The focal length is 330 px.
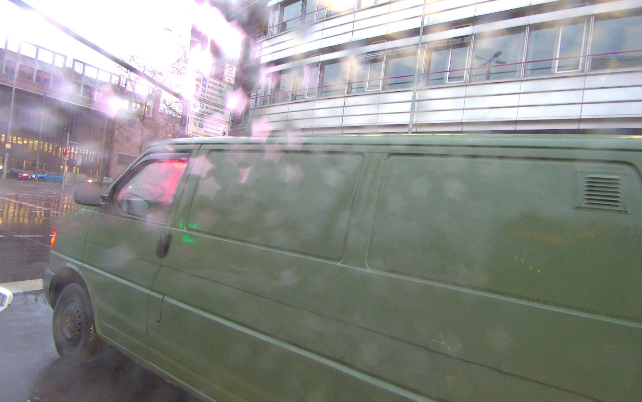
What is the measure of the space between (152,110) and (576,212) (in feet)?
54.5

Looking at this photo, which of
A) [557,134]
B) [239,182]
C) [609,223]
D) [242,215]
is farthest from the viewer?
[239,182]

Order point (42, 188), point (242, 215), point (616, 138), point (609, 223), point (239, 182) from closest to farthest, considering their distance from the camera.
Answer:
point (609, 223) < point (616, 138) < point (242, 215) < point (239, 182) < point (42, 188)

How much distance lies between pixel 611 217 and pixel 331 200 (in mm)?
979

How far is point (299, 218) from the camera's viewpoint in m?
1.58

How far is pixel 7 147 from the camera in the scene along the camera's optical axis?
3207 cm

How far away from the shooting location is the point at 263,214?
1.63 metres

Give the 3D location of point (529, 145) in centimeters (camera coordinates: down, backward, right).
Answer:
(-24, -130, 81)

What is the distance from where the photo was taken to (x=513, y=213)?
1158mm

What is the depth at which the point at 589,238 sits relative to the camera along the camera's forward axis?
103cm

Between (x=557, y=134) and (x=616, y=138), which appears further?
(x=557, y=134)

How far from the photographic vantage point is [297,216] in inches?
61.8

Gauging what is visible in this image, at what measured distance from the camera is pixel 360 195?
4.63ft

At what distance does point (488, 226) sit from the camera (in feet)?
3.84

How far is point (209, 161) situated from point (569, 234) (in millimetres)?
1881

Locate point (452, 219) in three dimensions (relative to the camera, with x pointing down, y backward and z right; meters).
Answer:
(0.03, -1.22, 0.48)

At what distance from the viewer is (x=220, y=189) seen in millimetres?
2036

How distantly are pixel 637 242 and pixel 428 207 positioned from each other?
2.03ft

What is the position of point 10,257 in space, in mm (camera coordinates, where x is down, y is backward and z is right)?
(4470, -32464, -30689)

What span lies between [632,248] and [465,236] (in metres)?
0.51

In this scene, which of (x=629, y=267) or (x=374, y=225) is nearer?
(x=629, y=267)

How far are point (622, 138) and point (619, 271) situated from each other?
1.52ft
